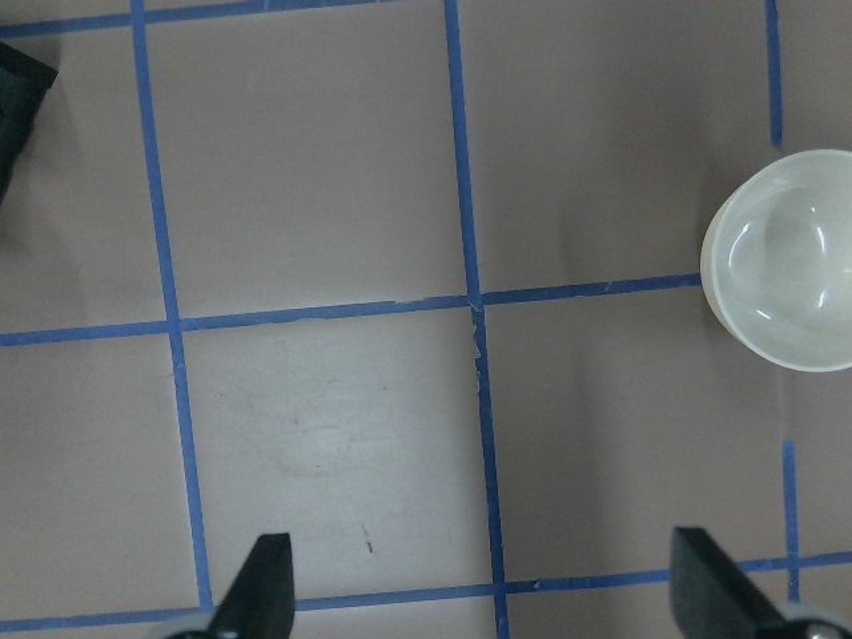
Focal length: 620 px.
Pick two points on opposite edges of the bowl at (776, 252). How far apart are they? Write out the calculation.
Physical size ≈ 13.5 cm
Edge pixels: (776, 163), (776, 362)
Apparent size = 362 - 163 = 199 px
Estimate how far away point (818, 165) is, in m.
0.423
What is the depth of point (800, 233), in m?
0.480
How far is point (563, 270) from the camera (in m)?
0.482
